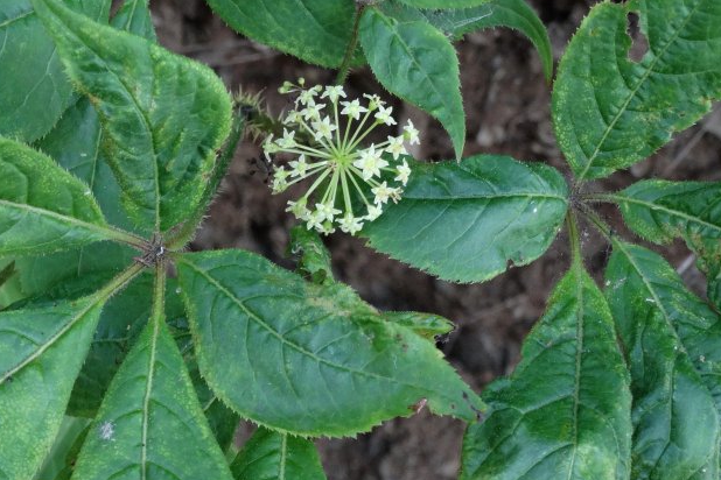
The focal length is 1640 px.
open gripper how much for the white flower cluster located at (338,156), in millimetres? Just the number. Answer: 38
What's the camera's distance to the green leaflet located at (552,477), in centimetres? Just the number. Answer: 36.5
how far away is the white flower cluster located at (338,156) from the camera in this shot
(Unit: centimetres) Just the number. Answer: 39.5
